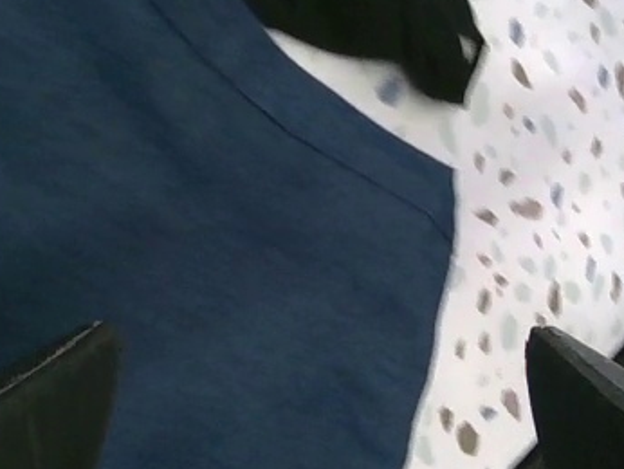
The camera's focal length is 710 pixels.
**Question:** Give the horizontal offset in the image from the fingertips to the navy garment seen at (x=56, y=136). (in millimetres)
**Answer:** Left 84 millimetres

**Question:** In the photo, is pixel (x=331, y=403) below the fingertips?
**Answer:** Yes

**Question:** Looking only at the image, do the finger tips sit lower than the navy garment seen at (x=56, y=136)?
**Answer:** Yes

